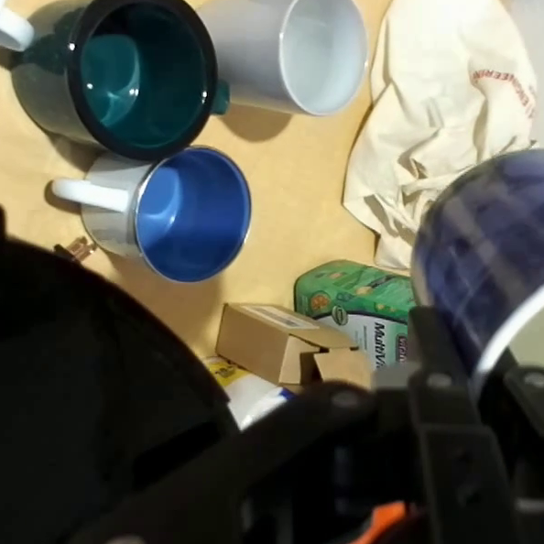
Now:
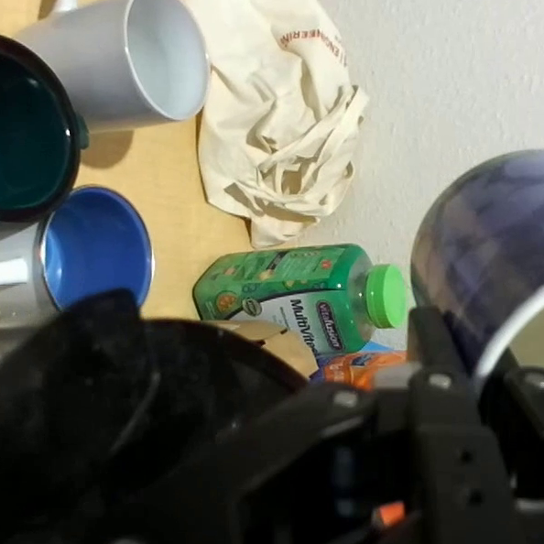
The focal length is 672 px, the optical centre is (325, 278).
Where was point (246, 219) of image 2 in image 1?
[377, 234]
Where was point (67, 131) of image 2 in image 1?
[204, 93]
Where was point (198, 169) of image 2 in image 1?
[344, 171]
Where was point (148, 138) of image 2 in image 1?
[306, 128]
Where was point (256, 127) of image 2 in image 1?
[412, 149]
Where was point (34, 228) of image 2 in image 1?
[146, 168]
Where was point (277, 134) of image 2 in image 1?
[429, 161]
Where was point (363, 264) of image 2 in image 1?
hidden
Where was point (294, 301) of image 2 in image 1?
[378, 325]
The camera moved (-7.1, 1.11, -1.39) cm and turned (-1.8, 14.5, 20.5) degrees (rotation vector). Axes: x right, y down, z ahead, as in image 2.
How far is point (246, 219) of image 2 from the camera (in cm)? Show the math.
In image 1: (377, 234)
Lens distortion: small
Without the rotation = (377, 234) rotated by (1.8, -14.5, -20.5) degrees = (186, 227)
Disparity in x = 186 - 246 = -60 px
Pixels from centre = 186 - 325 = -139 px
Depth = (focal length * move right - pixels from centre * move ahead) / disparity = (672 * (-7.1) - (-139) * (-1.39)) / (-60) = (-4771.2 - 193.21) / (-60) = -4964.41 / (-60) = 82.7 cm
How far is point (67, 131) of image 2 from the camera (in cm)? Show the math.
In image 1: (204, 93)
Lens distortion: small
Without the rotation = (204, 93) rotated by (1.8, -14.5, -20.5) degrees = (-52, 144)
Disparity in x = -52 - 67 = -119 px
Pixels from centre = -52 - 325 = -377 px
Depth = (focal length * move right - pixels from centre * move ahead) / disparity = (672 * (-7.1) - (-377) * (-1.39)) / (-119) = (-4771.2 - 524.03) / (-119) = -5295.23 / (-119) = 44.5 cm
